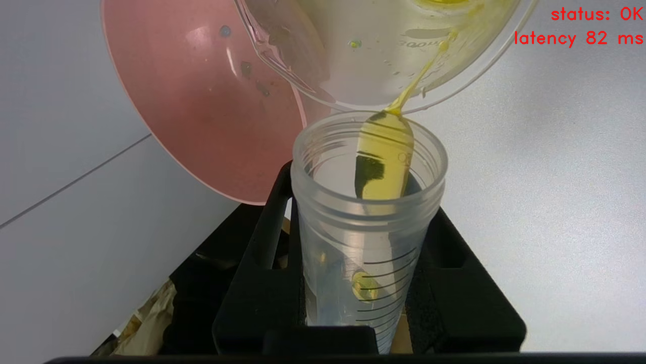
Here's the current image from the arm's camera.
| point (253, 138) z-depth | 25.9 centimeters. |
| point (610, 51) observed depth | 14.5 centimeters. |
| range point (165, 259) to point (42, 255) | 29.6 centimeters. |
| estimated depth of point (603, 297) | 22.1 centimeters. |
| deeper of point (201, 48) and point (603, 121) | Point (201, 48). |
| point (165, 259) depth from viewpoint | 62.4 centimeters. |
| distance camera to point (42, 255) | 33.8 centimeters. |
